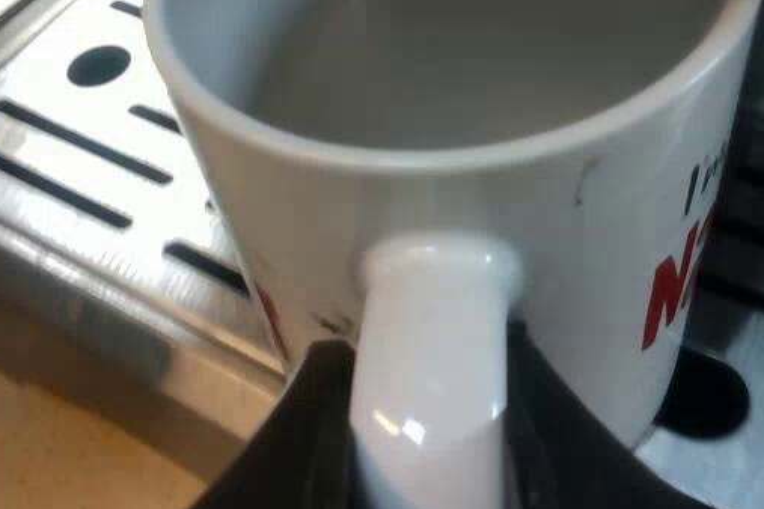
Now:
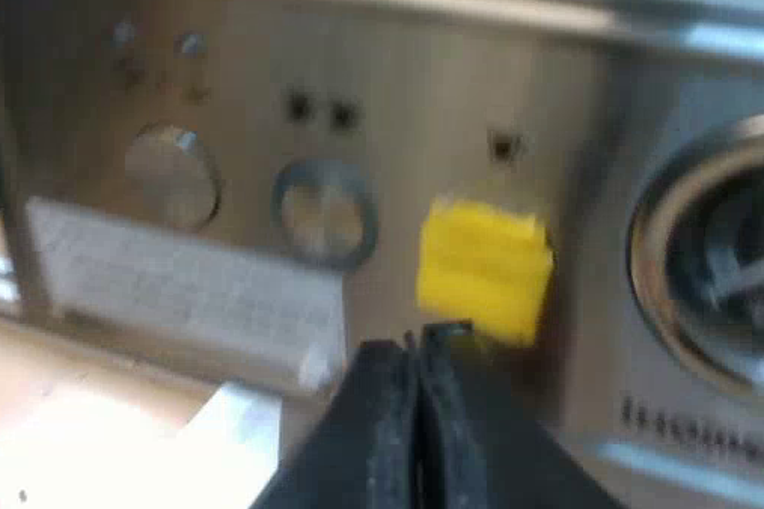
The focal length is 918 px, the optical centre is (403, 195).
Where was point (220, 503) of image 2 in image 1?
out of view
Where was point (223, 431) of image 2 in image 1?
out of view
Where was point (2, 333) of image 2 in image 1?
out of view
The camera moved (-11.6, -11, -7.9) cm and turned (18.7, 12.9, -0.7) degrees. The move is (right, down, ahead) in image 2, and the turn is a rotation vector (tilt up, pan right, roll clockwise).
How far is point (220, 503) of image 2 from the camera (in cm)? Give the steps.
Match in image 1: out of view, so can't triangulate
Depth by eye ~ 37.5 cm
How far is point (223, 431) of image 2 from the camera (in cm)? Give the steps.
Match in image 1: out of view, so can't triangulate
Depth by eye ~ 40.8 cm
